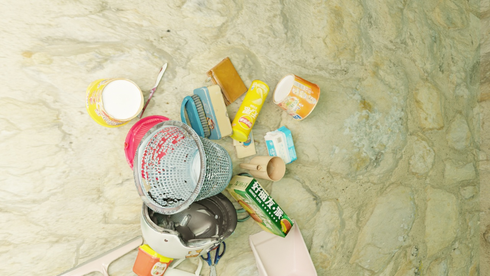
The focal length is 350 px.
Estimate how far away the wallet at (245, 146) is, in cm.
120.2
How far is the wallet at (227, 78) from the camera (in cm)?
115.5
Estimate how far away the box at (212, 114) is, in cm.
109.7
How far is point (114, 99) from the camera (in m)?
0.867
